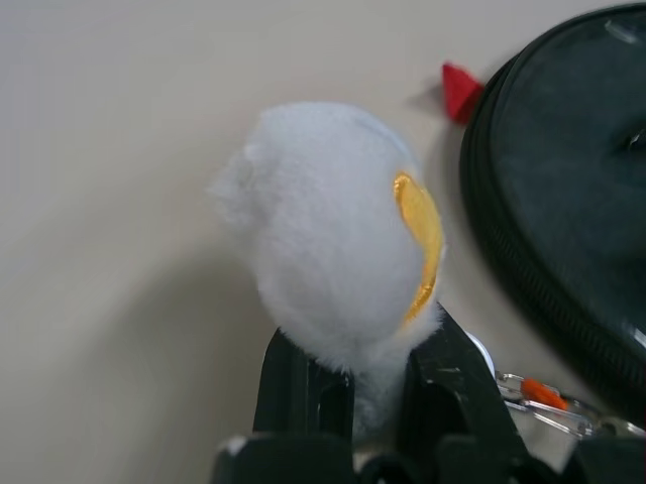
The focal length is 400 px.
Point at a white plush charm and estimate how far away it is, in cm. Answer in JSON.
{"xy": [326, 206], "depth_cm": 6.0}
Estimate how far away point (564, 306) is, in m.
0.114
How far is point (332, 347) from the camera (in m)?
0.061
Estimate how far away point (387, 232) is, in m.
0.061
